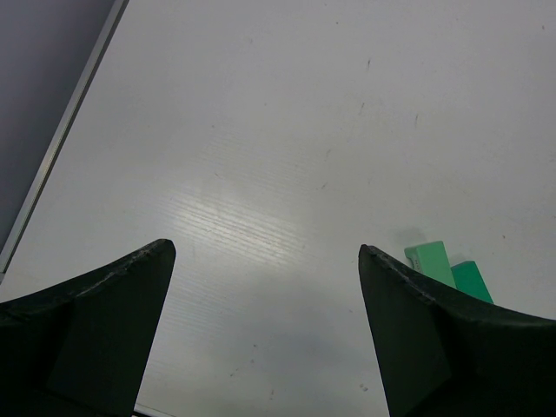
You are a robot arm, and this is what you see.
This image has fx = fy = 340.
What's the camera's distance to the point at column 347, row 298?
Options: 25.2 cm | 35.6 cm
35.6 cm
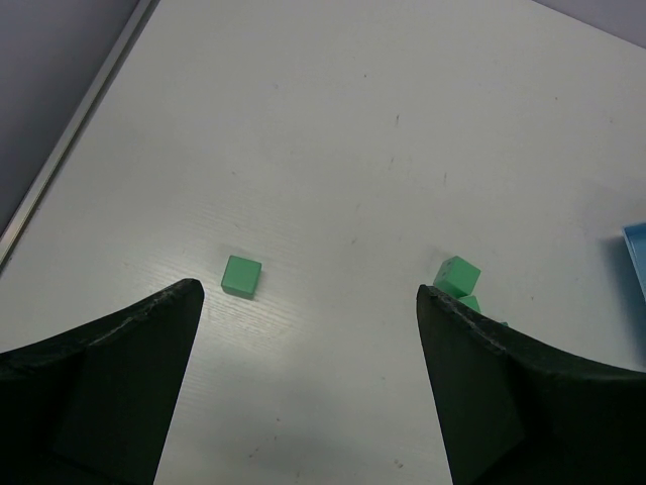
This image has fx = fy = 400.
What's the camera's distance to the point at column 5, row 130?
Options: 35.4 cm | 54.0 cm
35.4 cm
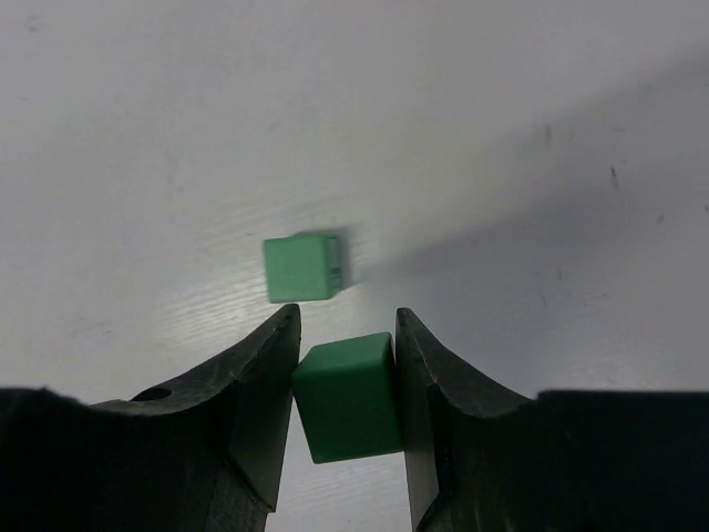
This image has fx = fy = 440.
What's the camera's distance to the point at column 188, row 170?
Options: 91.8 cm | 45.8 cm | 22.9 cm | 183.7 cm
22.9 cm
